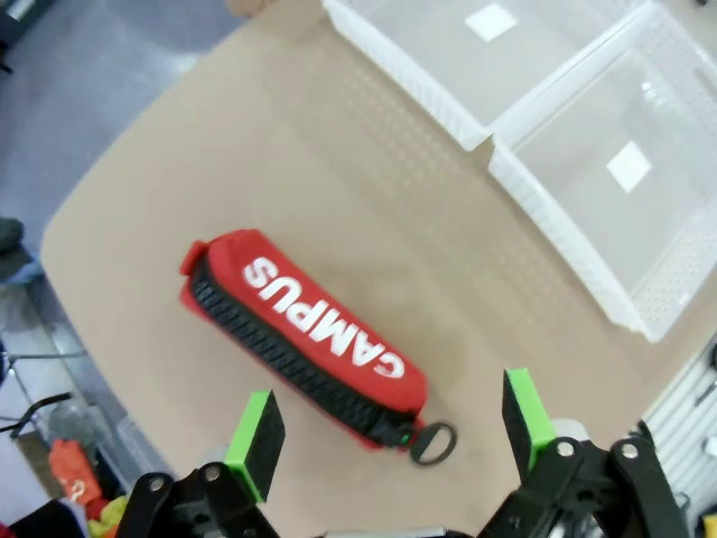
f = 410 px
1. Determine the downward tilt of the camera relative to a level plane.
85 degrees
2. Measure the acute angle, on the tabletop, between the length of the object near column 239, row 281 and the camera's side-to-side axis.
40 degrees
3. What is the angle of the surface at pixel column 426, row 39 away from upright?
89 degrees
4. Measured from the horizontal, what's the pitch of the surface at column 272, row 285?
57 degrees
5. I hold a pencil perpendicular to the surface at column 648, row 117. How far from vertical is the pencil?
0 degrees
